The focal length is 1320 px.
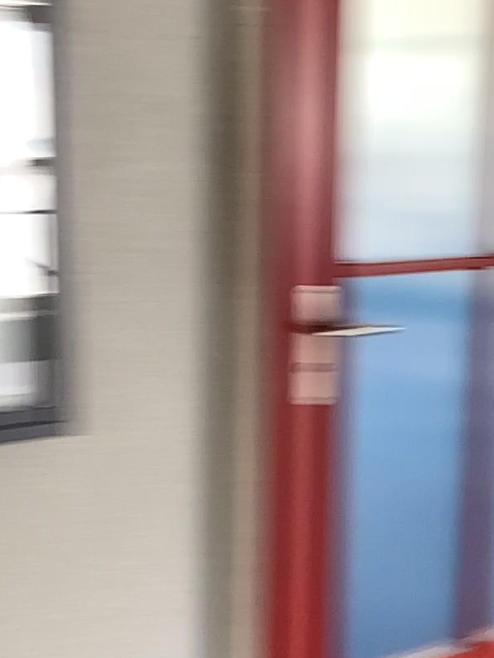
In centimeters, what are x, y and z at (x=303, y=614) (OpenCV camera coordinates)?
(11, 57, 264)

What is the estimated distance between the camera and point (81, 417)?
7.44 ft

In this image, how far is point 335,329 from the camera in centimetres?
259

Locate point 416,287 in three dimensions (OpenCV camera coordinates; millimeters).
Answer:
(345, -86, 2690)

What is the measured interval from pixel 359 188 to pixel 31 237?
0.72 meters

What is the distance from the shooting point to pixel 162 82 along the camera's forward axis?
7.37 ft

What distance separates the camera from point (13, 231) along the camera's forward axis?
2.13 meters

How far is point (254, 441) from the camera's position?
2.48m

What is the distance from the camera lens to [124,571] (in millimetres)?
2374

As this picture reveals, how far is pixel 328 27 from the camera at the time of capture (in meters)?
2.45

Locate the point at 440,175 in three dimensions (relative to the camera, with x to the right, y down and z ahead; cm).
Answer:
(39, -31, 266)

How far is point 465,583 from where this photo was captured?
2.91 m

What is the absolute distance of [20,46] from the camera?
6.82ft
